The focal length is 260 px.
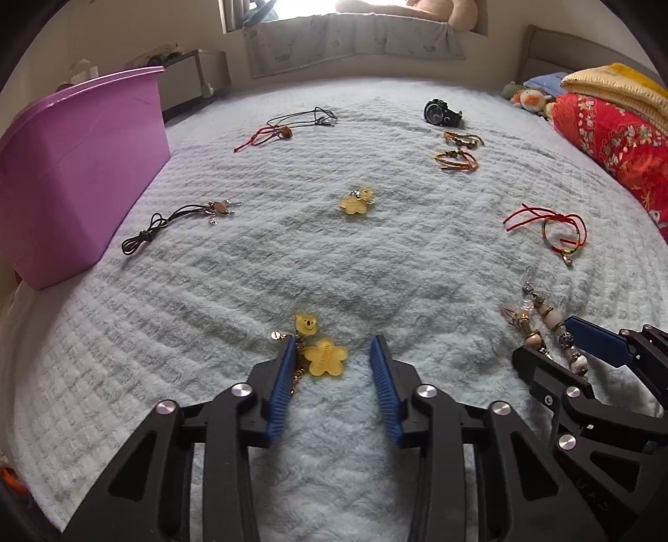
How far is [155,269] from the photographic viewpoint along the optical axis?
162 mm

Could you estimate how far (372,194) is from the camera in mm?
193

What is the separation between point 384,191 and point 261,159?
0.164 meters

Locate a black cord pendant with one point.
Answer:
(144,236)

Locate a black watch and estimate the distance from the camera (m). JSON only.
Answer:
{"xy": [439, 113], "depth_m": 0.345}

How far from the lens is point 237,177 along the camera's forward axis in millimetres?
251

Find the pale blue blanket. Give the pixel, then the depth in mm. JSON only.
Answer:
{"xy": [334, 272], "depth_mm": 147}

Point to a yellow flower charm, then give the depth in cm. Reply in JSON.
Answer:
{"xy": [325, 355], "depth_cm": 11.3}

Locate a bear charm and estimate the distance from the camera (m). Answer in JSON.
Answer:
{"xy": [305, 324], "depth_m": 0.123}

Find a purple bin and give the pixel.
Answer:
(62,166)

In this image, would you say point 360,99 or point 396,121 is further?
point 360,99

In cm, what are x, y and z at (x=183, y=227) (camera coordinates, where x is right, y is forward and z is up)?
(-13.3, 19.6, 4.6)

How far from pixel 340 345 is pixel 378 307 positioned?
0.028 meters

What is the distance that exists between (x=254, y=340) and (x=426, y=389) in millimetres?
83

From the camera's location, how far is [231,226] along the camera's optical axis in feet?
0.604

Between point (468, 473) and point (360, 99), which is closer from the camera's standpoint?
point (468, 473)

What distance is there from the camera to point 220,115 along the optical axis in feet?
1.850

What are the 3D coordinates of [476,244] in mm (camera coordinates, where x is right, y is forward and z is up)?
(97, 155, 23)

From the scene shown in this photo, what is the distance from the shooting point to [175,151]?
14.67 inches

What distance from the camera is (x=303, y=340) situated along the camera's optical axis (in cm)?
12.0

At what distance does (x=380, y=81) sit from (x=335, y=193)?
963mm

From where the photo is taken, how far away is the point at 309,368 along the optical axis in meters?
0.109
